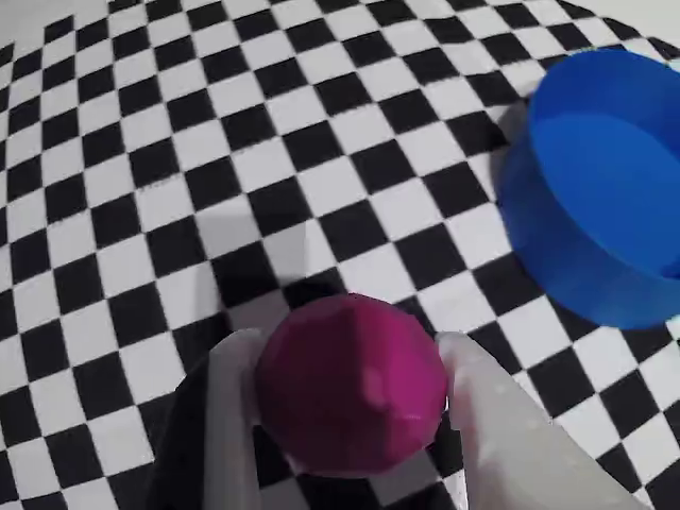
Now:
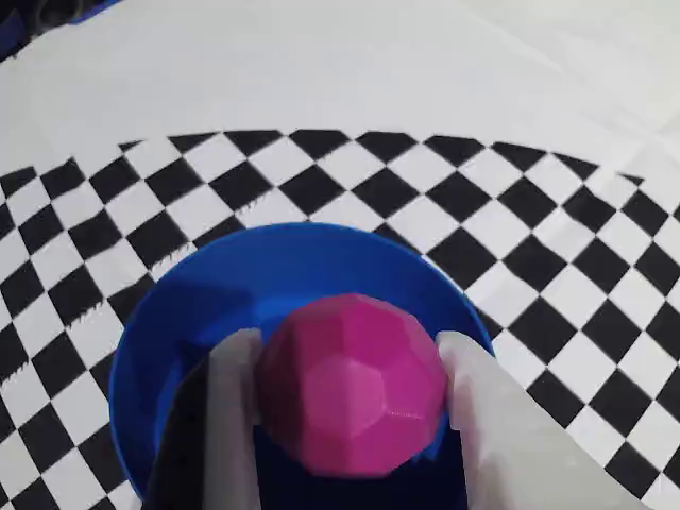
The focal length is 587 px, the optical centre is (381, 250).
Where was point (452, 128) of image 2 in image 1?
out of view
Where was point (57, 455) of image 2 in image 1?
[394, 181]
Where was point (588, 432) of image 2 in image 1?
out of view
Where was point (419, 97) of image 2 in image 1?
out of view
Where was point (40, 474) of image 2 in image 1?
[368, 196]
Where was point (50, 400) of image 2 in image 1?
[393, 136]
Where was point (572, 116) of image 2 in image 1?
out of view
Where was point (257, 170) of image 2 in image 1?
[578, 30]
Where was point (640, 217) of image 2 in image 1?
out of view
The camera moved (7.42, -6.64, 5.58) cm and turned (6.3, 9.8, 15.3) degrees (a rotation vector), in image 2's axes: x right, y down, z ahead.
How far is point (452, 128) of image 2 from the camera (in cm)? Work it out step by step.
Same point in image 1: out of view, so can't triangulate
Depth ≈ 24.8 cm
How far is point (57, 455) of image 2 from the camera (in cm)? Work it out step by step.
Same point in image 1: (394, 181)
Lens distortion: too large to triangulate
Depth ≈ 15.5 cm
